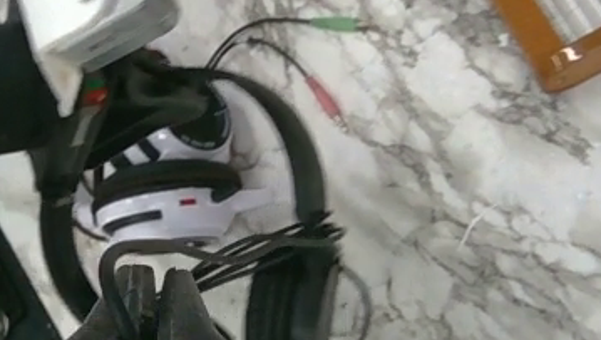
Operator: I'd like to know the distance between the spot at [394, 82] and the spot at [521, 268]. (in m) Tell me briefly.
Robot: Straight line: 0.144m.
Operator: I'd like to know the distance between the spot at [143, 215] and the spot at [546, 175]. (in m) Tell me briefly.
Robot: Straight line: 0.245m.
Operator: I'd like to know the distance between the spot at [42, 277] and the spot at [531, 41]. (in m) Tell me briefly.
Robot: Straight line: 0.428m.
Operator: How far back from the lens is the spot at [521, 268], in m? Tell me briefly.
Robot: I'd say 0.449m.
